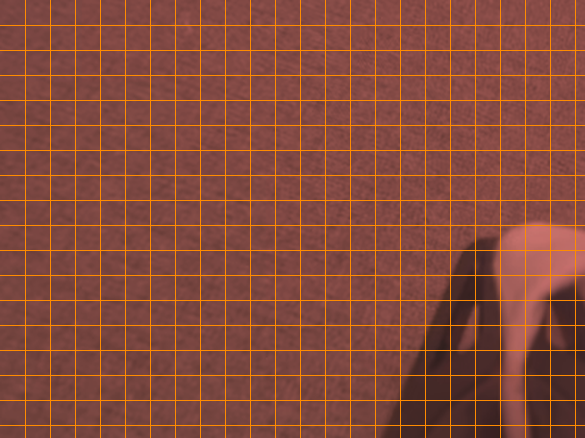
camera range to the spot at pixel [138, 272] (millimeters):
159
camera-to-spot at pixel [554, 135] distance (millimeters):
181
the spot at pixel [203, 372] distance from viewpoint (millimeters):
146
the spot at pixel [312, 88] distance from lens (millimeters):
189
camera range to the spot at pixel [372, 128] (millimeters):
181
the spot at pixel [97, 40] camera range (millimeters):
198
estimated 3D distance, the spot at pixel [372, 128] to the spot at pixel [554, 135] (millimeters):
49
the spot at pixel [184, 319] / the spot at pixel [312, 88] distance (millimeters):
70
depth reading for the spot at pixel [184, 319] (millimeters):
152
